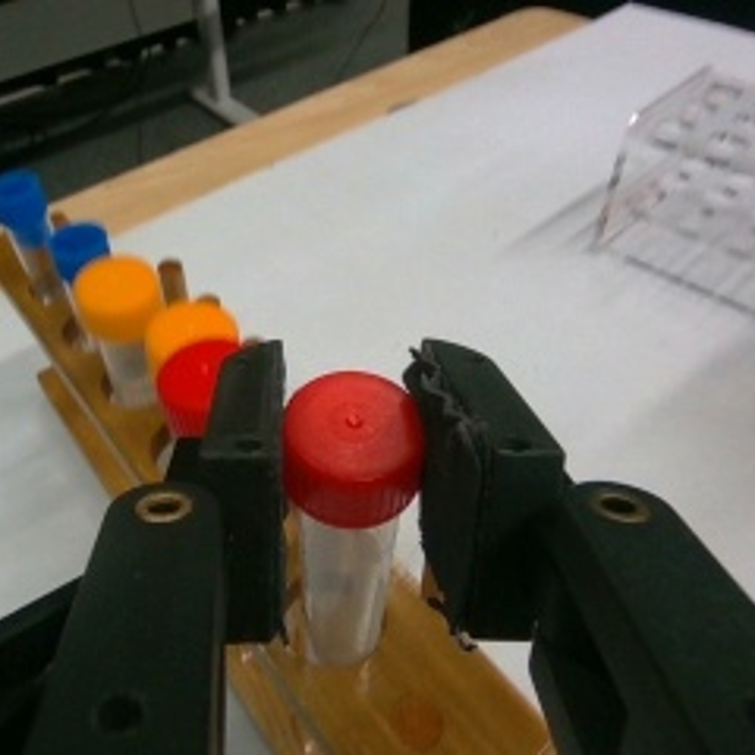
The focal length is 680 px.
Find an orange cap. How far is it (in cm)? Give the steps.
Position in the image: (117, 284)
Edges: (73, 298), (162, 298)
Apparent span = 162 - 73 = 89 px
Real span ~ 2.1 cm
Depth = focal length * real span / apparent span = 680 * 2.1 / 89 = 16.0 cm
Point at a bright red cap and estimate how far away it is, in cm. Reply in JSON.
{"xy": [353, 416], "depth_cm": 9.3}
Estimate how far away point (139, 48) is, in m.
2.104
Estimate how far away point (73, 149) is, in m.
1.773
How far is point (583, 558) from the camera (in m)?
0.065
